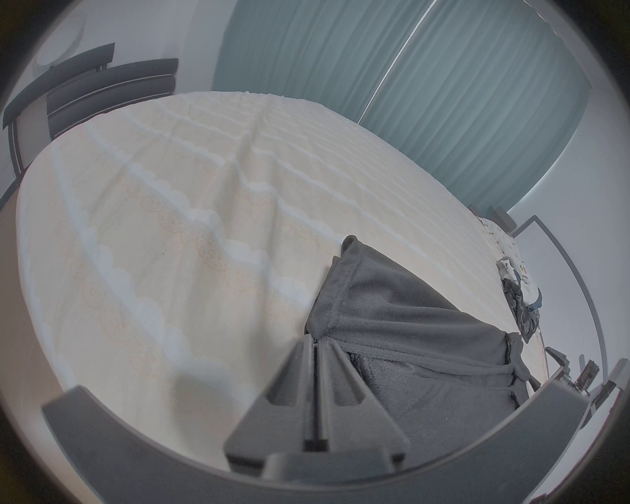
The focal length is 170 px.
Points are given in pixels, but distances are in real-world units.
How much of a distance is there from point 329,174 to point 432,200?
1.473 feet

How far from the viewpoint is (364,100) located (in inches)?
41.31

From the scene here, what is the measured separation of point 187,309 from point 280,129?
36.2cm

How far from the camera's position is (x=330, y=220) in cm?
18.4

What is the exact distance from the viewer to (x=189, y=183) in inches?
5.09

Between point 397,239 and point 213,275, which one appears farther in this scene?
point 397,239

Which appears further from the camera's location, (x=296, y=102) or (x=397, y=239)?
(x=296, y=102)

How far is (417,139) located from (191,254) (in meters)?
1.669

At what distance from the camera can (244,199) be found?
0.146m

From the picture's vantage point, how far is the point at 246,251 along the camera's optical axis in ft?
0.386

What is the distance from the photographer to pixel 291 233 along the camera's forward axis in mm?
148

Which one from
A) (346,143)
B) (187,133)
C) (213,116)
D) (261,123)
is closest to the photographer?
(187,133)

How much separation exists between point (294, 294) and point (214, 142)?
0.221 meters

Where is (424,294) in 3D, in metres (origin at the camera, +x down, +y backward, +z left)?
(0.045, -0.157, -0.116)

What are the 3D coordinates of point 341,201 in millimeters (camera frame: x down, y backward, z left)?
(-66, -217, -35)

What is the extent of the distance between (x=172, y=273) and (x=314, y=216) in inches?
5.31

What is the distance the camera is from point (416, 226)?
28.3 cm

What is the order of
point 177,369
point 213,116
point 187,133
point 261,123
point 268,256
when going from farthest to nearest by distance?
point 261,123 > point 213,116 > point 187,133 > point 268,256 > point 177,369

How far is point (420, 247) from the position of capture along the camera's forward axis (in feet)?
0.796

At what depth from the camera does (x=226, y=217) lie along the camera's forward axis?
0.126 m

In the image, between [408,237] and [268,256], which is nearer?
[268,256]

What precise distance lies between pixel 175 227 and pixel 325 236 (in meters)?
0.128

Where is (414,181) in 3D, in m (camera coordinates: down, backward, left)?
(-0.252, -0.531, -0.360)
